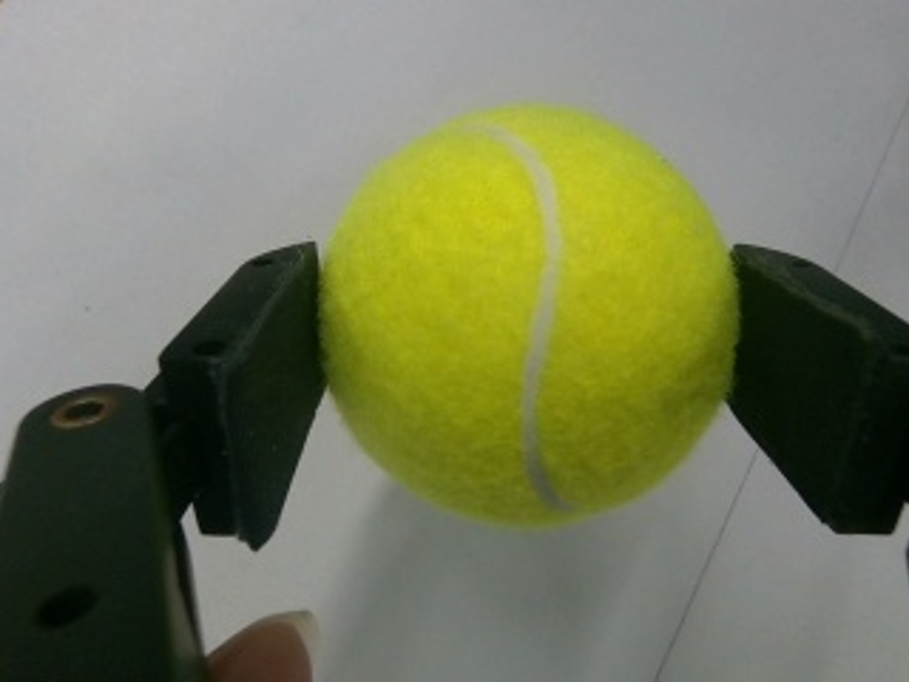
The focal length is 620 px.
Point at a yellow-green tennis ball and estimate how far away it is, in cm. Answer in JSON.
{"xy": [529, 291], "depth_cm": 7.8}
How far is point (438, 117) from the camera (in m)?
0.215
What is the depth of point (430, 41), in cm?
22.9
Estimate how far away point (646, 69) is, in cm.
23.3
